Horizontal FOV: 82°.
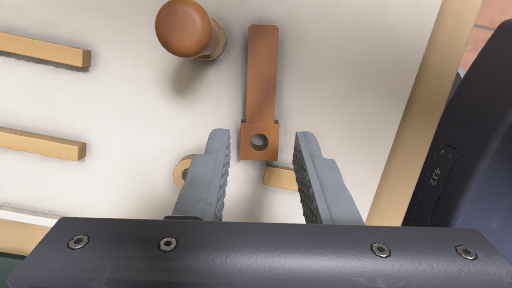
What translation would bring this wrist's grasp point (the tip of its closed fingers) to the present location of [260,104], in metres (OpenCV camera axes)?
(0.000, -0.029, 0.042)

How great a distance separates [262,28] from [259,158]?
0.294 feet

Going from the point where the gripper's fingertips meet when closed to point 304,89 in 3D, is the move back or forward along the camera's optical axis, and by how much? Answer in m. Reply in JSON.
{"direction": "forward", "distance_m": 0.055}

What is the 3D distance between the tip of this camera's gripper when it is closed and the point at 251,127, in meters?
0.05

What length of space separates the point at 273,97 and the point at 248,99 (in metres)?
0.02

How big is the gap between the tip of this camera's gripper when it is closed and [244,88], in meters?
0.07

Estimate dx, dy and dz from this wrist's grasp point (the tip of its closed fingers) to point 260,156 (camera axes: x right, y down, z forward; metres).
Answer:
(0.000, 0.008, 0.052)

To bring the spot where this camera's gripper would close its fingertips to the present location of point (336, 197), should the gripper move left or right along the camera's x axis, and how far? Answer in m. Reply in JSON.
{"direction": "right", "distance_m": 0.026}

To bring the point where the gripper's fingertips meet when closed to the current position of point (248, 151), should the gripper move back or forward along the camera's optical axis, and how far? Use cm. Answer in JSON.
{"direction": "forward", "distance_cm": 5.1}

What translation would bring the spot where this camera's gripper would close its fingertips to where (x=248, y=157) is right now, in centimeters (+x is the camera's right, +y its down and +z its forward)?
(-0.9, 0.9, 5.2)

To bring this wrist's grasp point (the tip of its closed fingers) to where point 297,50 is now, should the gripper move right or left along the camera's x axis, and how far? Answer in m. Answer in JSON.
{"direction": "right", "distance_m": 0.027}

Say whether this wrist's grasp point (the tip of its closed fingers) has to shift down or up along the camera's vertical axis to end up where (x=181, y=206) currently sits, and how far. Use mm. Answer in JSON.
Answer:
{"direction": "down", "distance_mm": 20}

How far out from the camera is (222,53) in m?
0.21

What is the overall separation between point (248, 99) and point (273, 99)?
1.7 cm

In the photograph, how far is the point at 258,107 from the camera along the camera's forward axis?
0.676 ft

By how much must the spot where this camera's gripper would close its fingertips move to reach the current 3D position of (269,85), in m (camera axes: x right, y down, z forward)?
(0.006, -0.041, 0.038)

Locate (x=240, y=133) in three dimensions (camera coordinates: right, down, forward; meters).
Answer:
(-0.011, -0.008, 0.211)

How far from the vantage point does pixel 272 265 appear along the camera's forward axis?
0.07 m

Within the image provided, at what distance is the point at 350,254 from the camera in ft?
0.23

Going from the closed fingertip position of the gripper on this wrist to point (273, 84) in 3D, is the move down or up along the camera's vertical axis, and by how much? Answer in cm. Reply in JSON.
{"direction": "up", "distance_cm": 4.2}
